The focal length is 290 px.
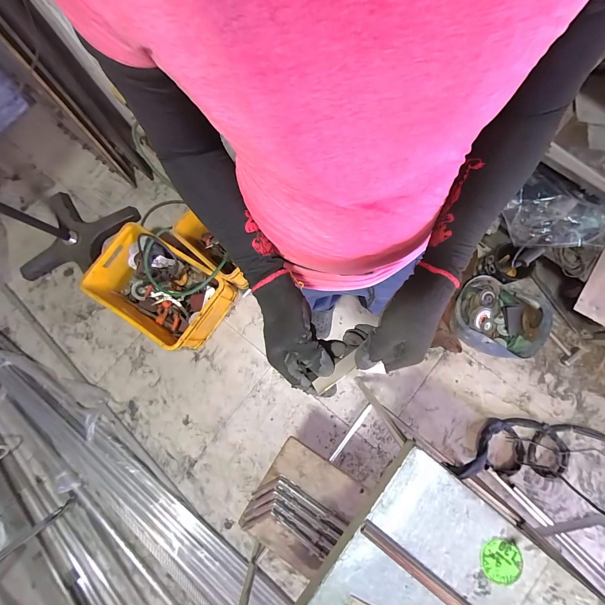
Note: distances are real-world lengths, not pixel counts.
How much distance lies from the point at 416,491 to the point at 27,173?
7.928ft

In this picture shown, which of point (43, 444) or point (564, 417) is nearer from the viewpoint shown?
point (564, 417)

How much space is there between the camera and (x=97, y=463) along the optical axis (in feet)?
4.96

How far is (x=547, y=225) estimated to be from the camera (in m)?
0.89

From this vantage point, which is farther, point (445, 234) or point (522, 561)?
point (522, 561)

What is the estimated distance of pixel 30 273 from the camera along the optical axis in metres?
1.61

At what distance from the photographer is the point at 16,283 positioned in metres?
1.62

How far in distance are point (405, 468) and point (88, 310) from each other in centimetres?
168.2

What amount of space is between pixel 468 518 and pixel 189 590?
1.45 m

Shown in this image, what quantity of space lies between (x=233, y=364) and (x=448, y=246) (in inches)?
50.36

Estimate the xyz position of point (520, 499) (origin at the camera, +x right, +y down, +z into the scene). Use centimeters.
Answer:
(95.4, 85.4, 127.2)

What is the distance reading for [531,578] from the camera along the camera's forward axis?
0.48m

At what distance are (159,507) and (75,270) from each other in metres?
1.24

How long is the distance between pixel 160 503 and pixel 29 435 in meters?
0.77

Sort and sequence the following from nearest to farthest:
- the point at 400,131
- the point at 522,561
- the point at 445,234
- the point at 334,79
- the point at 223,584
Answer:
1. the point at 334,79
2. the point at 400,131
3. the point at 445,234
4. the point at 522,561
5. the point at 223,584

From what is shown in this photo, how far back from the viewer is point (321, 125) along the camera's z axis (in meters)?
0.22

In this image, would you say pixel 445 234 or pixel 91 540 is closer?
pixel 445 234

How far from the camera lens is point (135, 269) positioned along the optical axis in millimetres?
1474

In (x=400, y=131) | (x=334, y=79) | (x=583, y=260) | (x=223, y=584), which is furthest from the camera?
(x=223, y=584)

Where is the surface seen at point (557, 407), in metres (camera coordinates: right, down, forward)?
(1.181, 0.481, 1.322)

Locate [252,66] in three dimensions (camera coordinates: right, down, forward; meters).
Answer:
(-0.032, -0.154, 0.184)

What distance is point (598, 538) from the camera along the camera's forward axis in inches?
50.73

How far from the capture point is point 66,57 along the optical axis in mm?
1045
